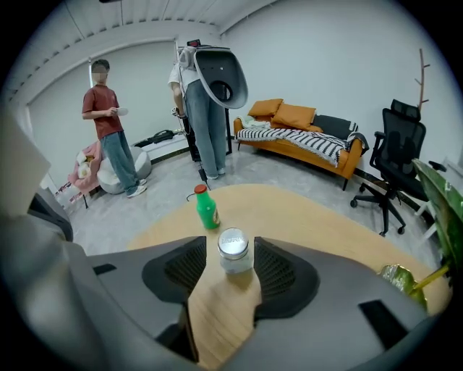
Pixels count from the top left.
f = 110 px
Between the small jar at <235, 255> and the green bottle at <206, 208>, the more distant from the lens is the green bottle.
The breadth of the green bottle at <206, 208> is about 3 centimetres.
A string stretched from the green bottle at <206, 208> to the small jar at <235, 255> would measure 10 centimetres.
